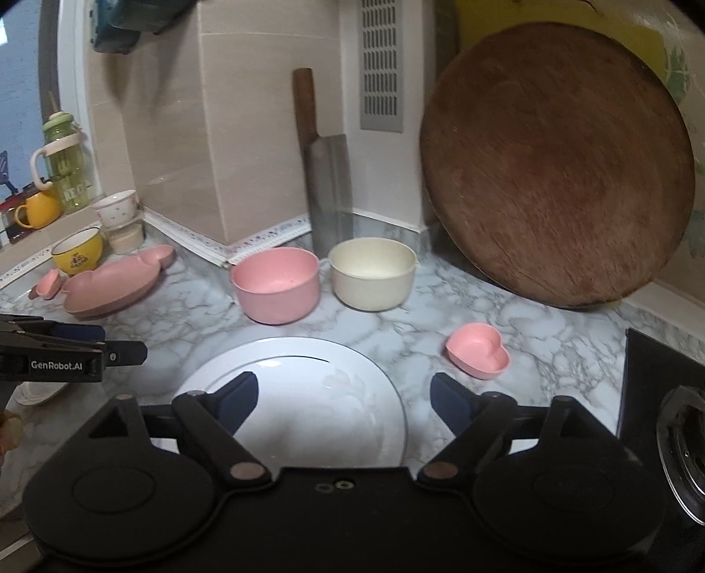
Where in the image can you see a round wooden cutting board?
[555,167]

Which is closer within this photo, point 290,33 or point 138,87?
point 290,33

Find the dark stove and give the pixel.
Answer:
[654,415]

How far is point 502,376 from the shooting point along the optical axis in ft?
1.03

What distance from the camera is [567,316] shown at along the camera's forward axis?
0.39 m

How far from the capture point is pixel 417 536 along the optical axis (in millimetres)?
41

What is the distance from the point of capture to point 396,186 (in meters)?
0.48

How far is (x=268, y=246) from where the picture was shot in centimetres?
45.5

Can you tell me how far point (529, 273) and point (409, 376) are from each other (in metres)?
0.23

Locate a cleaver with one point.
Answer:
(328, 176)

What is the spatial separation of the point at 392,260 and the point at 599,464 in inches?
16.47

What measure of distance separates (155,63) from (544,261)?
0.64 metres

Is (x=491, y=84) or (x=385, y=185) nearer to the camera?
(x=491, y=84)

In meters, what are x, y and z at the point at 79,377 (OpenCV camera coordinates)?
(-0.156, 0.045, 0.141)

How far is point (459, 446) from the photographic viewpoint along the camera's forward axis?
67 millimetres

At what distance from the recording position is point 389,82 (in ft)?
1.30

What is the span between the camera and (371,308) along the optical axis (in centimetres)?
40.5

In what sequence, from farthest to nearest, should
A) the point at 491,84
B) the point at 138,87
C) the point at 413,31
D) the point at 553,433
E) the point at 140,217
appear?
the point at 140,217 > the point at 138,87 > the point at 413,31 > the point at 491,84 > the point at 553,433

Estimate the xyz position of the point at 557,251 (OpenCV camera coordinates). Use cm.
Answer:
(27.7, -6.3, 36.2)

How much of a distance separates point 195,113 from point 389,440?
41.2cm
